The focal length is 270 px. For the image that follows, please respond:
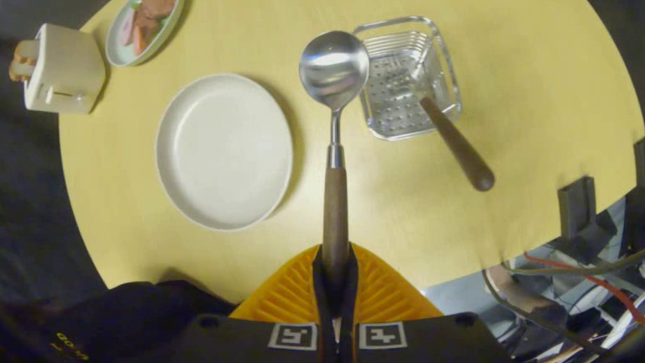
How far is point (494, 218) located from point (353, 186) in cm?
17.6

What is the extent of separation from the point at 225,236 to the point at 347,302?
0.298m

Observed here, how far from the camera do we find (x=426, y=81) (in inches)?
11.10

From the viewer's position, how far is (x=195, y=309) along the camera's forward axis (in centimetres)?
31.9

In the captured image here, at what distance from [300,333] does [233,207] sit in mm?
293

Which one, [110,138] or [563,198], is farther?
[110,138]

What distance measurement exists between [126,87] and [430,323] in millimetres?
570

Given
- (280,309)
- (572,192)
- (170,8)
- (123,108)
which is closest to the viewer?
(280,309)

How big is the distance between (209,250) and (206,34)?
0.375 m

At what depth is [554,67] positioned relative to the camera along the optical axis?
234 mm

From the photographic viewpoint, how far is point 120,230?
0.415m

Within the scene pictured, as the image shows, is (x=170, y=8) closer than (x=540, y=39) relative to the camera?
No

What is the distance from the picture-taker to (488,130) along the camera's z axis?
0.888ft

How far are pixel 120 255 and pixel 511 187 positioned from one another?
663 millimetres

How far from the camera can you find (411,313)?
3.30 inches

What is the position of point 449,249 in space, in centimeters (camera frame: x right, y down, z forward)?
(14.7, 9.7, 29.3)

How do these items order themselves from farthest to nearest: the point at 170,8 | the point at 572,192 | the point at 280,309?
the point at 170,8 > the point at 572,192 > the point at 280,309

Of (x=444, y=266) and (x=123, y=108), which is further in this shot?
(x=123, y=108)

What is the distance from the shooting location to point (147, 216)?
39.0cm

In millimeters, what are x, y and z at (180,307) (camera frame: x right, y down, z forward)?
(-195, 205, 305)

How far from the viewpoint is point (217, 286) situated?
0.368 meters

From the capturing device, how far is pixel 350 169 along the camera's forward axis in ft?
1.019

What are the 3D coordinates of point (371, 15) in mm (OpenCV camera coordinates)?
(61, -240, 286)
